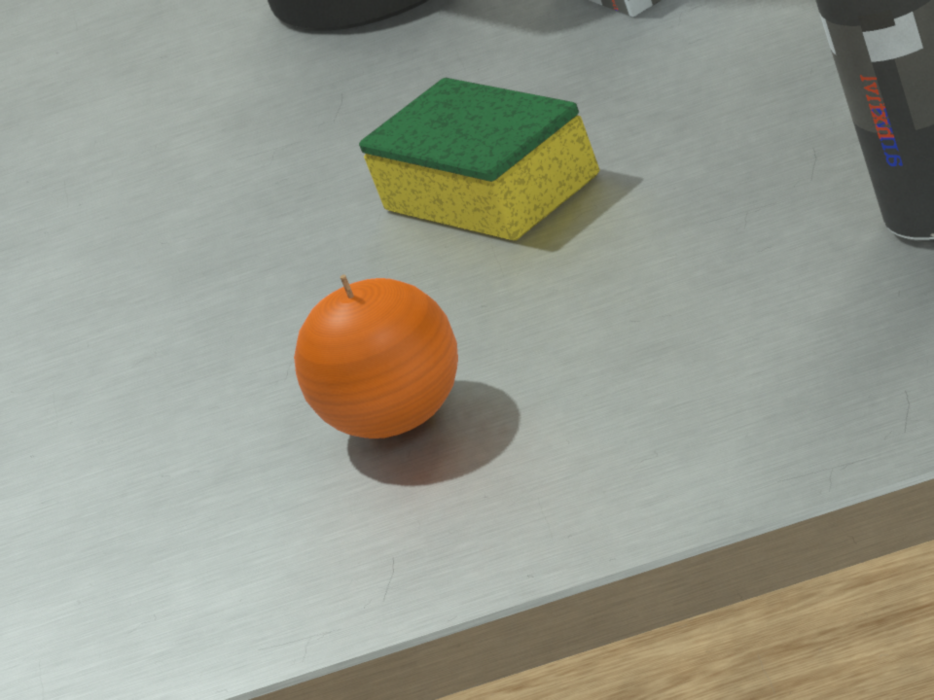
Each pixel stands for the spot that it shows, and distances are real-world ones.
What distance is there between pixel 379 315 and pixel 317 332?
2.7cm

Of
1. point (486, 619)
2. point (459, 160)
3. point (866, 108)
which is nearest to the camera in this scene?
point (486, 619)

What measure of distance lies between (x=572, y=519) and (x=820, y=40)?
1.178ft

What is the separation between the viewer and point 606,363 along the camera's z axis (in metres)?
1.383

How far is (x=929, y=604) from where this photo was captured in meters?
2.539

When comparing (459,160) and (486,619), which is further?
(459,160)

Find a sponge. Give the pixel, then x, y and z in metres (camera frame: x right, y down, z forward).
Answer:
(480, 157), at (0.006, -0.086, 1.487)

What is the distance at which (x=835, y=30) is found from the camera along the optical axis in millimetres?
1334

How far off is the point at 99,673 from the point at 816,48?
473 millimetres

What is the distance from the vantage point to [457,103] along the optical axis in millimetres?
1539

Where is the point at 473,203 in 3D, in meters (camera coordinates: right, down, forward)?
(0.003, -0.066, 1.497)

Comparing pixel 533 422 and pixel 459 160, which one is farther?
pixel 459 160

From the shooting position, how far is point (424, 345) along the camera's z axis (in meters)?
1.358

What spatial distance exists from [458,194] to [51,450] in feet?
0.705

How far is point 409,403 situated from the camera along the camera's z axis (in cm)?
136.0

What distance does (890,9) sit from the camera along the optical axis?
4.319 ft

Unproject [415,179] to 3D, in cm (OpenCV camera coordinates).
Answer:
(-2.3, -7.8, 152.0)

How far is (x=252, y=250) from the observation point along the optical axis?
156.9 centimetres
